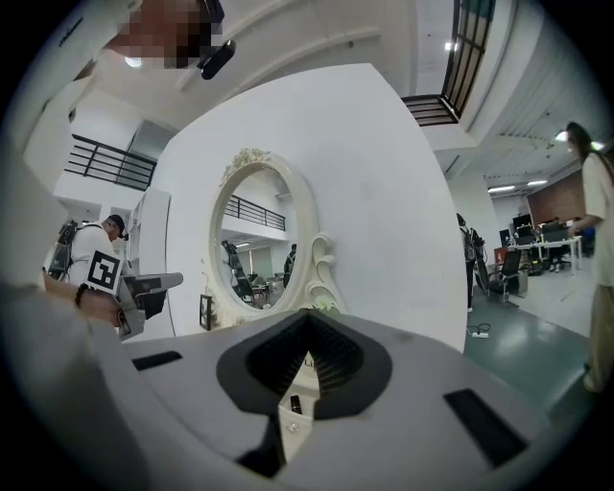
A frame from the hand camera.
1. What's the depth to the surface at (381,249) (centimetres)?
approx. 36.6 centimetres
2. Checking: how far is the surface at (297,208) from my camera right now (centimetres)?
approx. 42.3 centimetres
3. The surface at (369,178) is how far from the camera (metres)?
approx. 0.390 metres
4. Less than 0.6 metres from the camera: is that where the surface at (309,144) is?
yes
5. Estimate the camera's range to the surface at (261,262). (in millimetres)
approx. 529 millimetres
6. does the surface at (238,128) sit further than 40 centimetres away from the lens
yes
